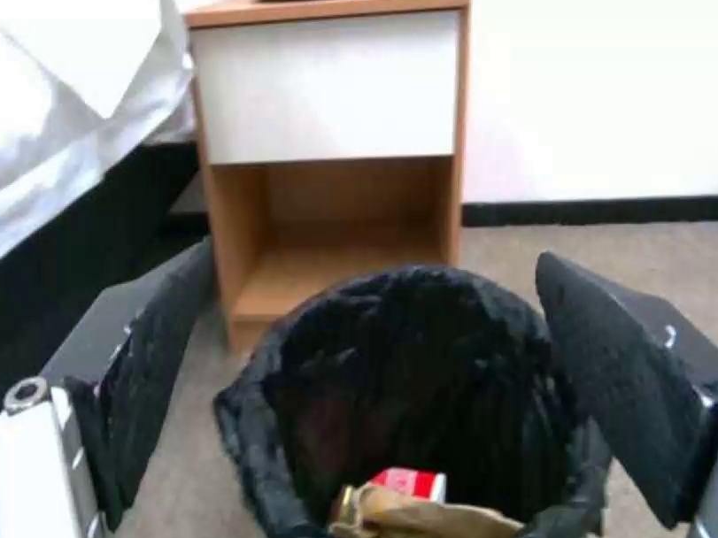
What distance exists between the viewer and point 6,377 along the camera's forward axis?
16.30 inches

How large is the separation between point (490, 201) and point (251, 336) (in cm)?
61.9

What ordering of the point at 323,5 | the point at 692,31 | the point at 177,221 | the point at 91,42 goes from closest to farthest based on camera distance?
the point at 91,42 < the point at 323,5 < the point at 692,31 < the point at 177,221

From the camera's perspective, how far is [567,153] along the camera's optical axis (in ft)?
3.312

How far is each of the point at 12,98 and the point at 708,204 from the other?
1292 millimetres

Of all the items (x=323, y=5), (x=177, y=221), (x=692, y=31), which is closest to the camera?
(x=323, y=5)

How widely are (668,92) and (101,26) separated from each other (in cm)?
107.4

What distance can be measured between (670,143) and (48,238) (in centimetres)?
118.0

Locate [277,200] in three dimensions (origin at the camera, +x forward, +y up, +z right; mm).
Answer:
(974, 116, -184)

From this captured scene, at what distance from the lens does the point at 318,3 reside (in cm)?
54.6

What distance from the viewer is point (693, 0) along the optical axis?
0.892m

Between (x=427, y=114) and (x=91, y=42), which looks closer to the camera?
(x=91, y=42)

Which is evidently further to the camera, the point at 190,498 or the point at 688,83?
the point at 688,83

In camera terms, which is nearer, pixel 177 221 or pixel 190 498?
pixel 190 498

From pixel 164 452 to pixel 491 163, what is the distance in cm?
81.4

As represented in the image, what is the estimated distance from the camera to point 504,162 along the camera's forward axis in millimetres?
1023

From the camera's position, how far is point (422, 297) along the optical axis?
0.431 meters

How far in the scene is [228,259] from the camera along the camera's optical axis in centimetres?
72.6

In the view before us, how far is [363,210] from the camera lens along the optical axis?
0.967 meters

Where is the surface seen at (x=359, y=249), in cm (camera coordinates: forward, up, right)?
(87.5, 2.8, -0.1)

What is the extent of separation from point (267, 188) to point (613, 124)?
30.49 inches

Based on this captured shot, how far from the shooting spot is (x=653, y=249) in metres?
0.983

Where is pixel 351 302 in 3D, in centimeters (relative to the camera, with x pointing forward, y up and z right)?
(42.0, -2.4, -0.7)
